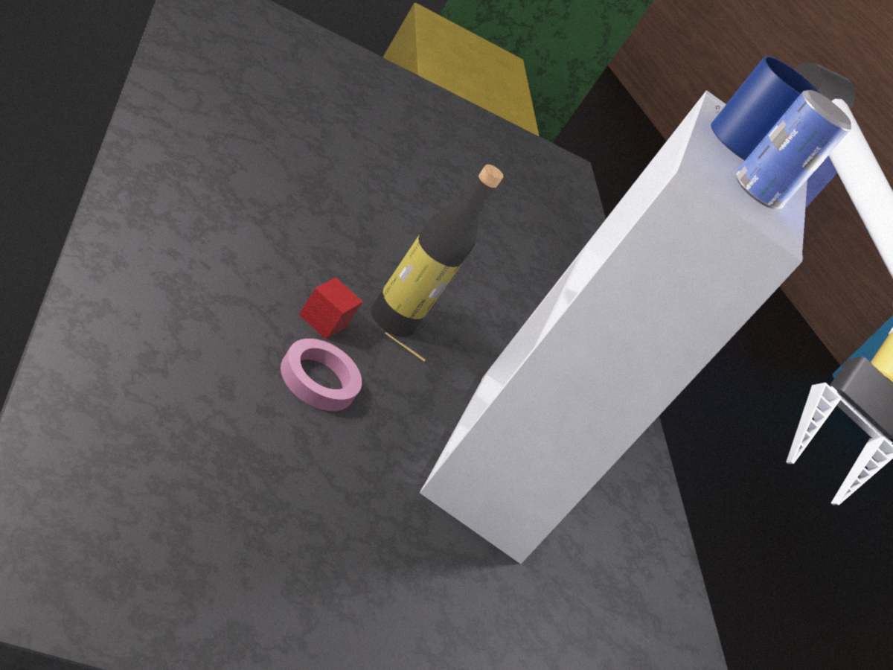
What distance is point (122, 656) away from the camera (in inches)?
43.82

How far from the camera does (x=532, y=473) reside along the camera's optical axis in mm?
1442

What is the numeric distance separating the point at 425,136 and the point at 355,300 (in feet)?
2.37

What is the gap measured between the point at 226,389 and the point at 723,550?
1.92 metres

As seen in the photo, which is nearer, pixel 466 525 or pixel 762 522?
pixel 466 525

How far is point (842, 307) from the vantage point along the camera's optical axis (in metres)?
4.32

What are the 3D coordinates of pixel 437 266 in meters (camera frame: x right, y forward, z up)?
(-0.012, 1.656, 0.099)

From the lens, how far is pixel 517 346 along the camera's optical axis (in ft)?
5.64

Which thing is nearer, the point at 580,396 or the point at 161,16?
the point at 580,396

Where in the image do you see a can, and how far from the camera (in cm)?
(793, 150), 123.6 cm

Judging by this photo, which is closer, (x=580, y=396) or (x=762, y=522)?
(x=580, y=396)

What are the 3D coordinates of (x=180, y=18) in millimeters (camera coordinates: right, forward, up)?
(-489, 2093, 580)

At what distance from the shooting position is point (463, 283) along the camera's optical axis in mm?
1950

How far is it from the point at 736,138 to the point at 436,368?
0.59 metres

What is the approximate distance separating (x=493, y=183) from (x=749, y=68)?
11.456 ft

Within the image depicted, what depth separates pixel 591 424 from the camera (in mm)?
1384

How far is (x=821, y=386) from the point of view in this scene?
159.7 centimetres

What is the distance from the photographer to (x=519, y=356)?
5.665 ft
